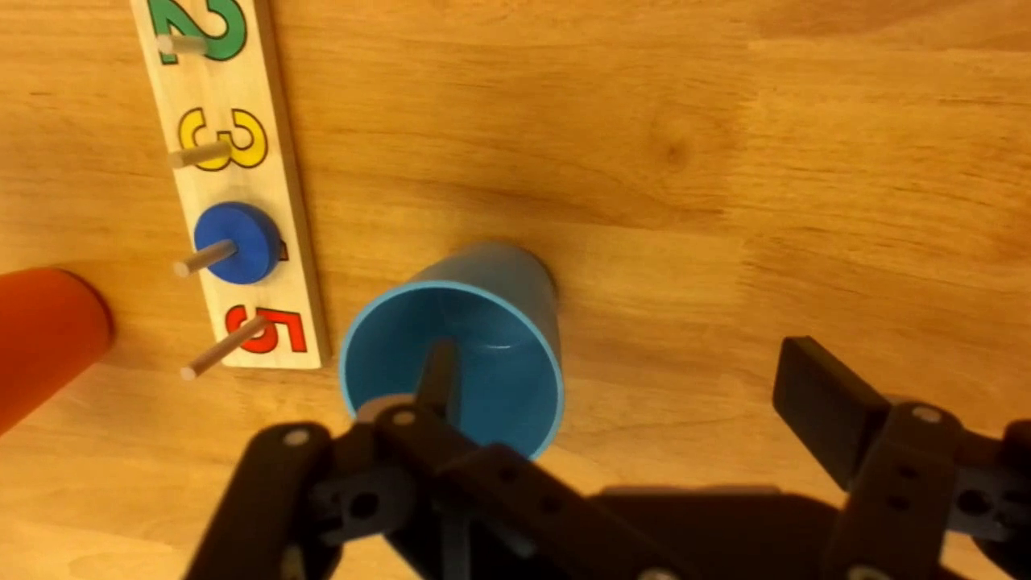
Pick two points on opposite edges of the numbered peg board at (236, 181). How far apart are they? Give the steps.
True size ≈ 5.7 cm
Edge pixels: (178, 192), (297, 171)
Apparent size = √((297 - 178)² + (192 - 171)²) = 121 px
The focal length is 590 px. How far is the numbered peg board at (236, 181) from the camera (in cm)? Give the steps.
Distance = focal length × true size / apparent size = 590 × 5.7 / 121 = 27.8 cm
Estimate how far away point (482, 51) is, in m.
0.23
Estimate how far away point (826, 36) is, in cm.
21.4
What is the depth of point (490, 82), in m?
0.24
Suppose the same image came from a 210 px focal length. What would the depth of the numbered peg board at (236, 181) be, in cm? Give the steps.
Distance = focal length × true size / apparent size = 210 × 5.7 / 121 = 9.9 cm
